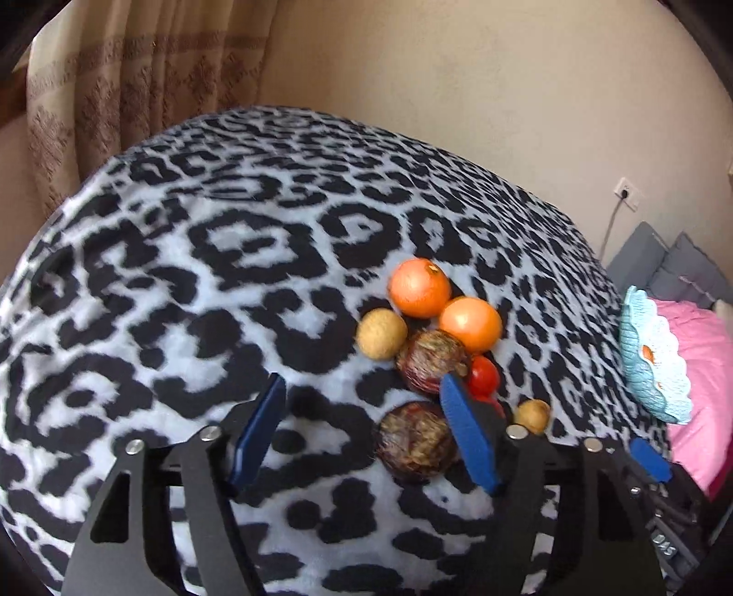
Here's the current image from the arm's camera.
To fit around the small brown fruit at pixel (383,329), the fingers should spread 1.0 inches.
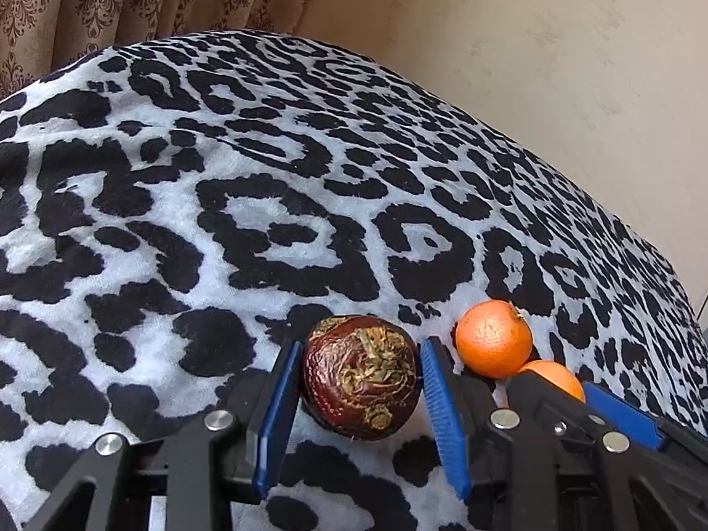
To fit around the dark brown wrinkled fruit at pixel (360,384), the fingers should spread 1.3 inches.
